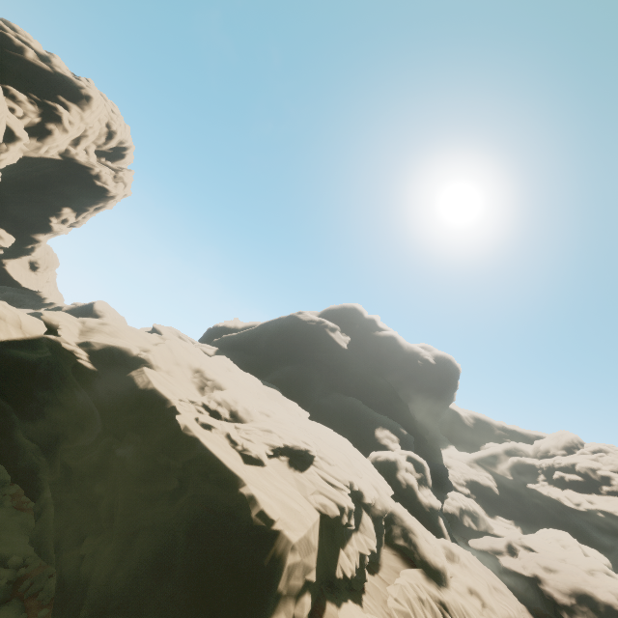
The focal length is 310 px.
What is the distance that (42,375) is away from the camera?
63.9ft

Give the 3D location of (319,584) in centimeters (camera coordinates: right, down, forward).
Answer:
(49, 1326, 1486)

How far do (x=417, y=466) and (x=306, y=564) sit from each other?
90.2 feet

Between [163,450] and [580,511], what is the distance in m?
63.7

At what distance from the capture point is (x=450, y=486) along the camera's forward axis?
47.2 meters

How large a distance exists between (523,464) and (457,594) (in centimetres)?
5857

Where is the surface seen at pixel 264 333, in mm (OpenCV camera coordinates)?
(-8887, 4873, 61156)

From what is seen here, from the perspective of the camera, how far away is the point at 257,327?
61969 millimetres

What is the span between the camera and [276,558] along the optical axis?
1262 centimetres

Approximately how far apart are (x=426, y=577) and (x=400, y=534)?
3.21 metres

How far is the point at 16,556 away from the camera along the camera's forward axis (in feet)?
59.2

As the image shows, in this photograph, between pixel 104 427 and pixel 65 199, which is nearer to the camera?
pixel 104 427

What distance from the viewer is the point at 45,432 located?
1770 cm

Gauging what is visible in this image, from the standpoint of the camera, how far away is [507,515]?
60.2 metres

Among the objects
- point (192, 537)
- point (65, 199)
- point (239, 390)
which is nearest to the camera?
point (192, 537)

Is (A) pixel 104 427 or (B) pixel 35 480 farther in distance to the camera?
(B) pixel 35 480

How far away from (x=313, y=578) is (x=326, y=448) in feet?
30.4

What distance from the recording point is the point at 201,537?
12750mm

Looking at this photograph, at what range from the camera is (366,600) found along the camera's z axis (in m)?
17.3

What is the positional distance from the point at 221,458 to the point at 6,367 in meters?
15.6

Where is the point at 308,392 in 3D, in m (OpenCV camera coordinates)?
(-0.08, 13.19, 48.78)

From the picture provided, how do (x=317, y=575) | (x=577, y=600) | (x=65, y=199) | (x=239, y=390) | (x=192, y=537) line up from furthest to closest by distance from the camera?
(x=65, y=199) → (x=577, y=600) → (x=239, y=390) → (x=317, y=575) → (x=192, y=537)

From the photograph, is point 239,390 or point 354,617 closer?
point 354,617
